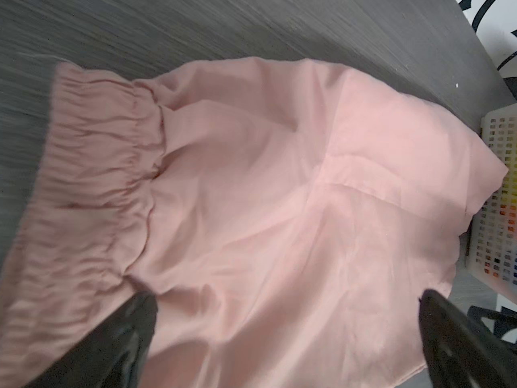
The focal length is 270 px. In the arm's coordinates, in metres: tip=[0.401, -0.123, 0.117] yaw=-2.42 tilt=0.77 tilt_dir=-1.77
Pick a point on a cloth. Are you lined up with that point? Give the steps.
Cloth: pixel (277, 193)
Going straight down, the gripper lands at: (196, 248)
Error right in the picture: about 0.048 m
Error up in the picture: about 0.026 m
Picture right, in the arm's axes = (cos(yaw), sin(yaw)) = (cos(-2.42), sin(-2.42)) = (-0.751, -0.661)
Picture up, in the arm's axes = (-sin(yaw), cos(yaw)) = (0.661, -0.751)
Move = error right * picture right + error up * picture up = 0.048 * (-0.751, -0.661) + 0.026 * (0.661, -0.751) = (-0.019, -0.051) m
New position = tip + move = (0.401, -0.123) + (-0.019, -0.051) = (0.382, -0.174) m
Distance to move = sqrt((-0.019)^2 + (-0.051)^2) = 0.054 m
Lined up (within 0.02 m)? 0.054 >= 0.02, so no
